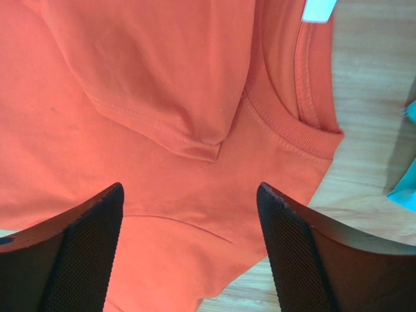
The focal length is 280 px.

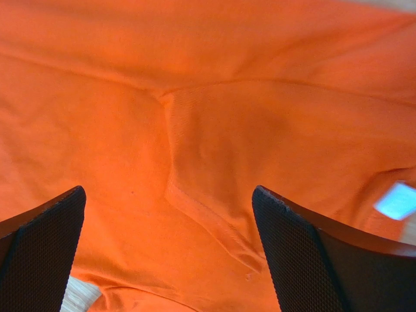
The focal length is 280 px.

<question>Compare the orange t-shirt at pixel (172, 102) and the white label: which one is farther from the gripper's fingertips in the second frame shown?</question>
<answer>The white label</answer>
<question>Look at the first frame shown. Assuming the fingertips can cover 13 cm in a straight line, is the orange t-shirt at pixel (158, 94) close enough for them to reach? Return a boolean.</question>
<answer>True</answer>
